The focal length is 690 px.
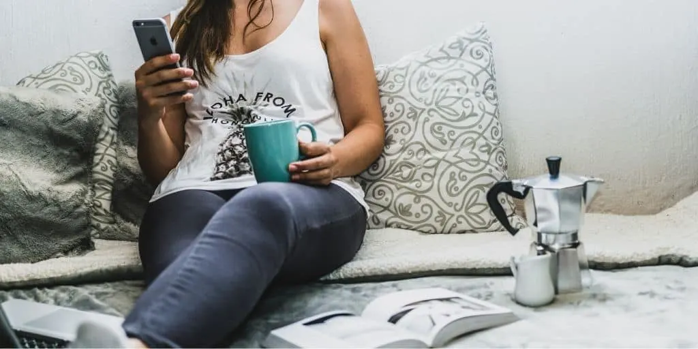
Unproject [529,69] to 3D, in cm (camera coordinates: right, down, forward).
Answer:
(41, -24, 157)

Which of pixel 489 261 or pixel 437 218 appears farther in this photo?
pixel 437 218

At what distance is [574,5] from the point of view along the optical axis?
1537mm

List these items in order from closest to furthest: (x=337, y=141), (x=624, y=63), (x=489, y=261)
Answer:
1. (x=489, y=261)
2. (x=337, y=141)
3. (x=624, y=63)

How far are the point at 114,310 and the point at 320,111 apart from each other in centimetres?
51

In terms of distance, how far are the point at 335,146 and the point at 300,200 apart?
24 cm

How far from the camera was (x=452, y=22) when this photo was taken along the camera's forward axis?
159cm

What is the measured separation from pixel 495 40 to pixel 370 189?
1.55 feet

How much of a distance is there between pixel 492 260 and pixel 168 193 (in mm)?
552

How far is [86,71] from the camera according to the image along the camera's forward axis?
1487 mm

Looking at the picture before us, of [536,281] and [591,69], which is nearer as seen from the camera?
[536,281]

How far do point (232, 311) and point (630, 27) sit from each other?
115 cm

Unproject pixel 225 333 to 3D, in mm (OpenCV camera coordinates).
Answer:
(-149, 192, 826)

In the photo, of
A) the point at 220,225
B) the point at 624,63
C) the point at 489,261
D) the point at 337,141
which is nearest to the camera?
the point at 220,225

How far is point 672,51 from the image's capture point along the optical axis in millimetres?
1521

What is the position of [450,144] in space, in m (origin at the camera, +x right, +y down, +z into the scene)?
(0.21, -0.06, 1.39)

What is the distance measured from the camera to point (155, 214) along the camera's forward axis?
112cm

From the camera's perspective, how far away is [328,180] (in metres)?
1.08

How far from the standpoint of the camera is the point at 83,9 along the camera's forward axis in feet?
5.38

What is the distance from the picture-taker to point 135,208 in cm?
145

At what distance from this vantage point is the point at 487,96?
144 centimetres

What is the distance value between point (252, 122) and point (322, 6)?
0.27 meters
